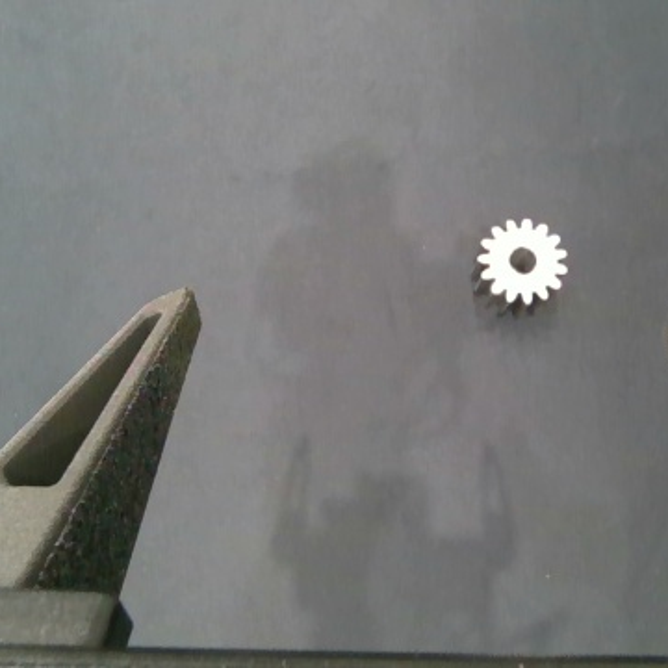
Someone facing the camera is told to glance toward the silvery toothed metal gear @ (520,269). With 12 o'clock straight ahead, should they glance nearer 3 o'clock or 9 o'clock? 9 o'clock
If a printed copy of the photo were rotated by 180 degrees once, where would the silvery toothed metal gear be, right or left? left
